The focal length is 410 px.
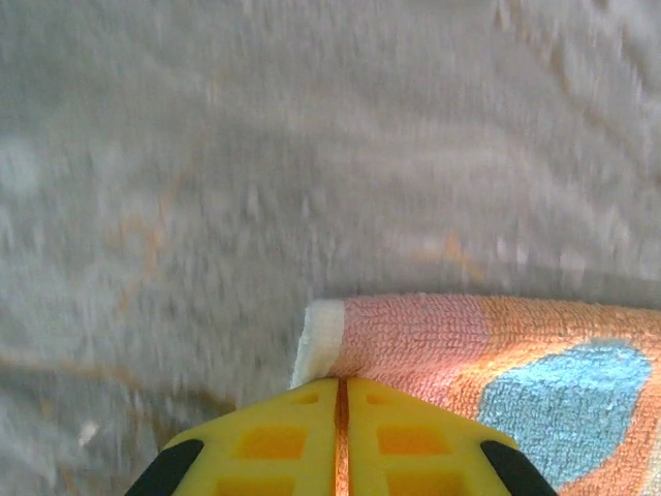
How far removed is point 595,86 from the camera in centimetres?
9.6

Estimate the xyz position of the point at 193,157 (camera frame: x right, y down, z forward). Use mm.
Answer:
(-28, -18, 81)

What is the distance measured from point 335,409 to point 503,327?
4.4 cm

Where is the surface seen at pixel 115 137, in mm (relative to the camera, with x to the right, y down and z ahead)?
(-42, -21, 77)

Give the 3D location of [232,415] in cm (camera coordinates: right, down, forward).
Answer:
(-1.8, 3.0, 7.2)

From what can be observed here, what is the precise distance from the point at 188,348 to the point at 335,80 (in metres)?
0.06

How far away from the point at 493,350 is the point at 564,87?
0.209ft

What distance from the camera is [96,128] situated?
76mm

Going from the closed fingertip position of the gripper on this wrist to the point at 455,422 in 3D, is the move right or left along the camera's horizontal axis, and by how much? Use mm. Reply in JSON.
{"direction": "right", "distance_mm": 19}

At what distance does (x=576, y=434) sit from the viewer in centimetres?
10.5

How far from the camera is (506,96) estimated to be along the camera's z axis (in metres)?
0.09

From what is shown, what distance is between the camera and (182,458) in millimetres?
59

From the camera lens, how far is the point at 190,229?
8.3 centimetres

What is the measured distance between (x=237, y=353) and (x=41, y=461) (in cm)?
4.6

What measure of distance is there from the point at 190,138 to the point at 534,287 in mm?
87

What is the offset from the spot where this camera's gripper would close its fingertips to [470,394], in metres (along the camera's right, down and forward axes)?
(0.031, 0.000, 0.005)

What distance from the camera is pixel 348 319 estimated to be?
0.282ft

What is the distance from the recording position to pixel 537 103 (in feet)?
0.31

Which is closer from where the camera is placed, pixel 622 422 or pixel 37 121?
pixel 37 121

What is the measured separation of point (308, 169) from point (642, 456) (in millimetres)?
120

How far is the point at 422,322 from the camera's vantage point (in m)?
0.09

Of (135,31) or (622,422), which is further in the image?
(622,422)

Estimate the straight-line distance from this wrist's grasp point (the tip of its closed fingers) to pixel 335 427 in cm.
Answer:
2.3
